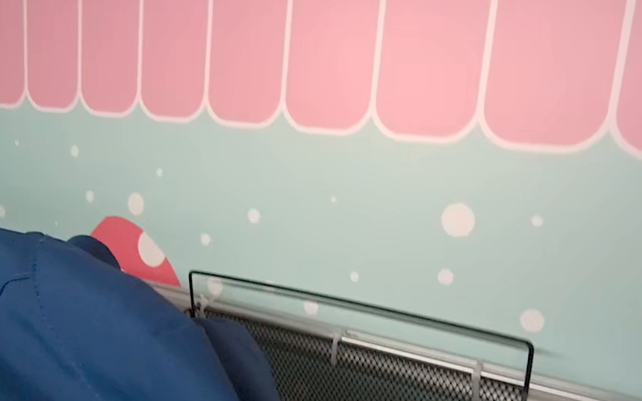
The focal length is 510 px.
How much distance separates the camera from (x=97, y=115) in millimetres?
686

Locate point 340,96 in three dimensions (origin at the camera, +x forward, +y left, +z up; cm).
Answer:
(56.0, -1.9, 10.2)

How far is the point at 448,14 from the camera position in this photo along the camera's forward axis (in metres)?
0.51

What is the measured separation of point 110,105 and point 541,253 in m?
0.55

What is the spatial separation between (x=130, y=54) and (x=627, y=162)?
56.6cm

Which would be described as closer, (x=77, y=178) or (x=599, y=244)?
(x=599, y=244)

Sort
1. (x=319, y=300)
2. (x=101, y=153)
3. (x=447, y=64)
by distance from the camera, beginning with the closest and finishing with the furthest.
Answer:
(x=447, y=64) → (x=319, y=300) → (x=101, y=153)

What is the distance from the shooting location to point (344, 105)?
1.834ft

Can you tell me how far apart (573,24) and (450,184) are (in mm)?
163

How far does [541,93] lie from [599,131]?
5.7cm

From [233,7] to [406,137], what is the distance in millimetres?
248

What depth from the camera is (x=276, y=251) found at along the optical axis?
0.60 m

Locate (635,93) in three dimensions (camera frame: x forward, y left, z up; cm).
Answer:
(45.5, -26.2, 8.1)

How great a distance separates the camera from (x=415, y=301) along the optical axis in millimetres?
540

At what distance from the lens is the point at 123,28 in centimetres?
65.9

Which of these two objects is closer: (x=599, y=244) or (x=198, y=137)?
(x=599, y=244)

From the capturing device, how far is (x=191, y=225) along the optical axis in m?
0.65

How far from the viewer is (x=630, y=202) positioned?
459 mm

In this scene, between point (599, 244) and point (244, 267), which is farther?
point (244, 267)

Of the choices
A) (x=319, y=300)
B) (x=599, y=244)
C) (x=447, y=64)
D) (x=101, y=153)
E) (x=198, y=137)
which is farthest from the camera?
(x=101, y=153)

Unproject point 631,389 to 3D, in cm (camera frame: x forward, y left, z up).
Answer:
(46.4, -27.5, -15.9)

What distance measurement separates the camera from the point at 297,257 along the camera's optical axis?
1.945 feet

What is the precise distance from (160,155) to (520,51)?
42.9 centimetres
